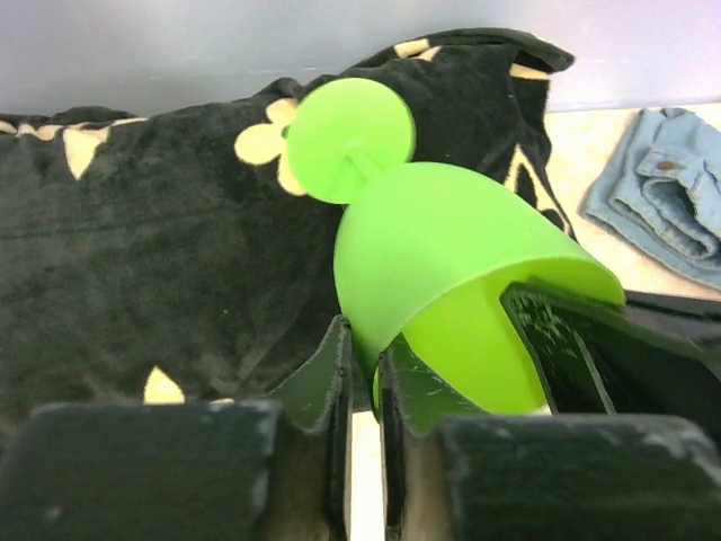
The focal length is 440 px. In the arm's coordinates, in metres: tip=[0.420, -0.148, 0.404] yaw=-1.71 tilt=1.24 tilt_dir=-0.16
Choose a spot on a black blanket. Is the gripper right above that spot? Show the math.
Black blanket: pixel (166, 247)
Spot straight below the gripper: (369, 327)
Gap right in the picture ≈ -0.142 m
Gap up in the picture ≈ 0.099 m
Picture right, in the arm's axes = (cos(yaw), sin(yaw)) = (cos(-1.71), sin(-1.71)) = (-0.139, -0.990)
Picture up, in the arm's axes = (-sin(yaw), cos(yaw)) = (0.990, -0.139)
Move = gap right × picture right + gap up × picture up = -0.142 × (-0.139, -0.990) + 0.099 × (0.990, -0.139) = (0.118, 0.127) m
New position = tip + move = (0.420, -0.148) + (0.118, 0.127) = (0.538, -0.021) m
Distance to move = √(0.118² + 0.127²) = 0.173 m
Lined up (within 0.02 m)? 0.173 ≥ 0.02, so no
